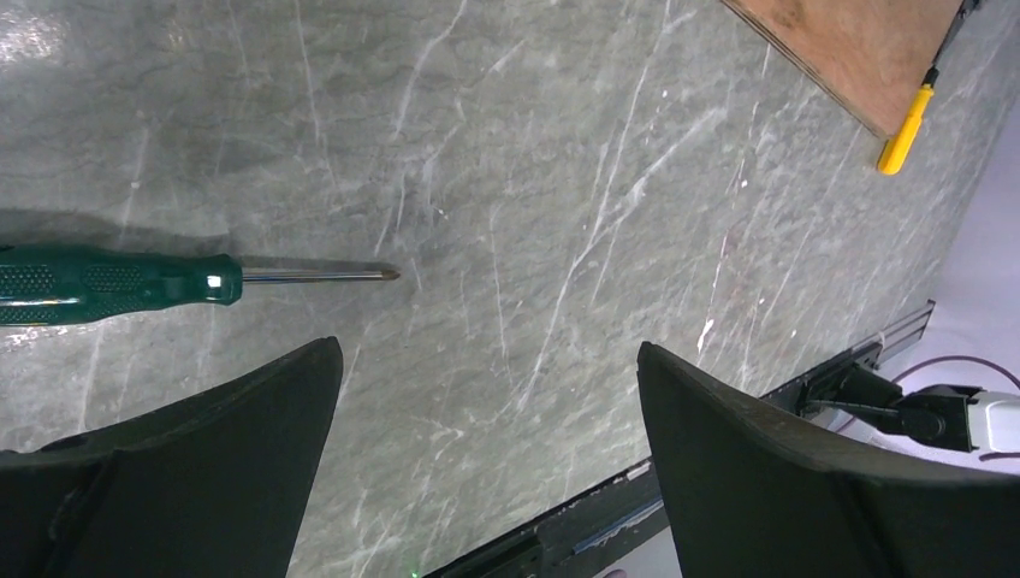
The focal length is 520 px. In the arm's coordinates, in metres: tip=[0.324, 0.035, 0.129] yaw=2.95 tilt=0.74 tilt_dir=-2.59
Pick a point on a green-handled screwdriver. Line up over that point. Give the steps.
Green-handled screwdriver: at (69, 283)
Going straight down, the gripper lands at: (352, 239)
Gap right in the image ~ -0.102 m
Gap up in the image ~ 0.009 m (measured parallel to the ground, though from here the point appears below the landing spot)
Image right, in the arm's axes = (cos(yaw), sin(yaw)) = (cos(2.95), sin(2.95)) = (-0.982, 0.190)
Image up, in the arm's axes = (-sin(yaw), cos(yaw)) = (-0.190, -0.982)
Move = gap right * image right + gap up * image up = -0.102 * (-0.982, 0.190) + 0.009 * (-0.190, -0.982) = (0.098, -0.028) m
Target = tip + move = (0.324, 0.035) + (0.098, -0.028) = (0.422, 0.007) m
Length of the move = sqrt(0.098**2 + (-0.028)**2) = 0.102 m
Lined up before the move (within 0.02 m)? 0.102 >= 0.02, so no
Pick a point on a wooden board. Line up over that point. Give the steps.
Wooden board: at (859, 42)
Going straight down, the gripper lands at: (352, 239)
Gap right in the image ~ 0.400 m
Gap up in the image ~ 0.096 m
Image right, in the arm's axes = (cos(yaw), sin(yaw)) = (cos(2.95), sin(2.95)) = (-0.982, 0.190)
Image up, in the arm's axes = (-sin(yaw), cos(yaw)) = (-0.190, -0.982)
Move = gap right * image right + gap up * image up = 0.400 * (-0.982, 0.190) + 0.096 * (-0.190, -0.982) = (-0.411, -0.018) m
Target = tip + move = (0.324, 0.035) + (-0.411, -0.018) = (-0.087, 0.017) m
Length of the move = sqrt((-0.411)**2 + (-0.018)**2) = 0.411 m
Lined up before the move (within 0.02 m)? 0.411 >= 0.02, so no
